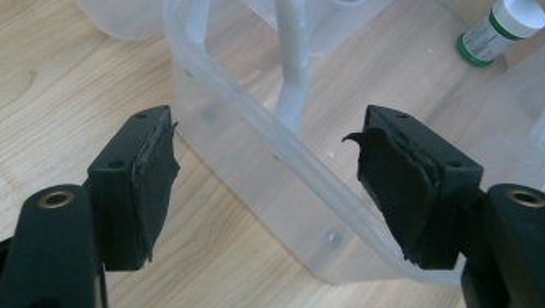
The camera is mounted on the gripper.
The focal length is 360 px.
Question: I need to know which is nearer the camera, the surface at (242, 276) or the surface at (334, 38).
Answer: the surface at (334, 38)

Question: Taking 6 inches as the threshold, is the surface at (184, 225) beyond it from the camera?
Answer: yes

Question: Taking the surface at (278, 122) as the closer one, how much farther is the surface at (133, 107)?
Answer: 3.8 inches

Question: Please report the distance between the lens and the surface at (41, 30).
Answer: 9.7 inches

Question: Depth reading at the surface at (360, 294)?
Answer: 9.3 inches

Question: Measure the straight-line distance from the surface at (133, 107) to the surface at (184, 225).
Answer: 3.6 inches

